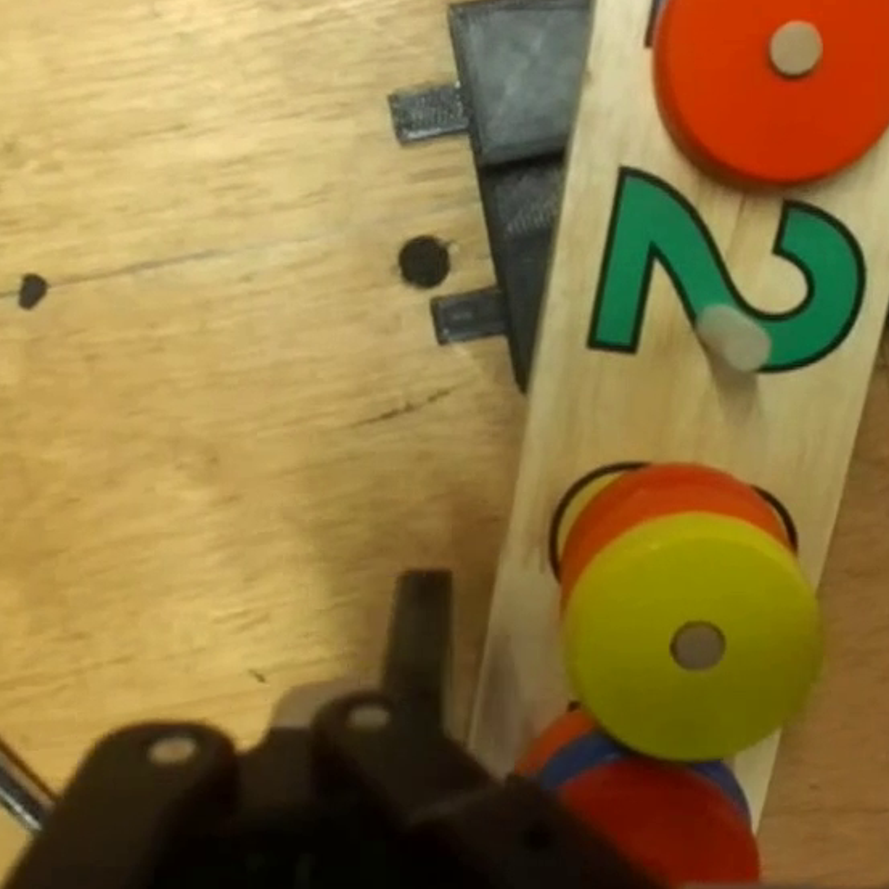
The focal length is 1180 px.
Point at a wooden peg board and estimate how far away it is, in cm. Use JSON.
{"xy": [627, 405], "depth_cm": 18.7}
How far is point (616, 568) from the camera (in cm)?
16.6
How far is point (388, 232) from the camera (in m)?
0.209
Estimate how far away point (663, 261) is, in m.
0.182
